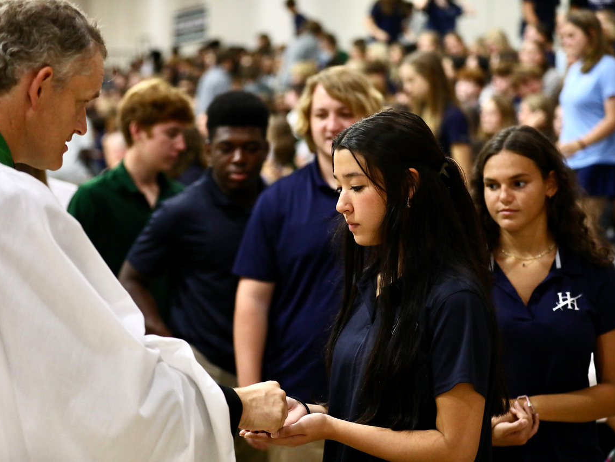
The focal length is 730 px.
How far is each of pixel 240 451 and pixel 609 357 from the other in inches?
62.4

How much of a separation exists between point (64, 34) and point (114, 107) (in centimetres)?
806

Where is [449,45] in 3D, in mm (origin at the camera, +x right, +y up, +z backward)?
(1974, 2576, -10186)

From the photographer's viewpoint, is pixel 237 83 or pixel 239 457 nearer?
pixel 239 457

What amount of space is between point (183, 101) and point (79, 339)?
235 centimetres

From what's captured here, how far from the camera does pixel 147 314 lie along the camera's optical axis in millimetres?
3020

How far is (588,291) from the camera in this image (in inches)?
90.9

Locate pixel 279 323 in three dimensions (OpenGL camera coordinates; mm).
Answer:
(-107, -356, -2829)

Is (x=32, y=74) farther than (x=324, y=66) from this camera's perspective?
No

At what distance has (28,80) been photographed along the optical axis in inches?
65.5

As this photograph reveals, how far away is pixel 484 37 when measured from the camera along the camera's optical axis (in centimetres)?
1073

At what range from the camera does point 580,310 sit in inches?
89.5

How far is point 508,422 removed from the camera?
6.80 ft

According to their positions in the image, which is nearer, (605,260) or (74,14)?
(74,14)

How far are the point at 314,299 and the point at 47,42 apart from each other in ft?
4.69

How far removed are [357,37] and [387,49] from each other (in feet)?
13.0

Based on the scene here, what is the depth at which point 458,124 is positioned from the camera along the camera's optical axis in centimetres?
504

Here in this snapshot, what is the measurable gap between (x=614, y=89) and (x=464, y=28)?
8212 millimetres

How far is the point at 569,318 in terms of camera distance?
2.26 meters

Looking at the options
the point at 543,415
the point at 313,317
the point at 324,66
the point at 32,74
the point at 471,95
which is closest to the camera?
the point at 32,74

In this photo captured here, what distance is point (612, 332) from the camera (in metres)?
2.29

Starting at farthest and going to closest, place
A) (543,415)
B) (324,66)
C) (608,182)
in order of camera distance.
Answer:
1. (324,66)
2. (608,182)
3. (543,415)

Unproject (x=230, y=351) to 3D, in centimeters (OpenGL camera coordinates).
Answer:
(-32, -50, -302)
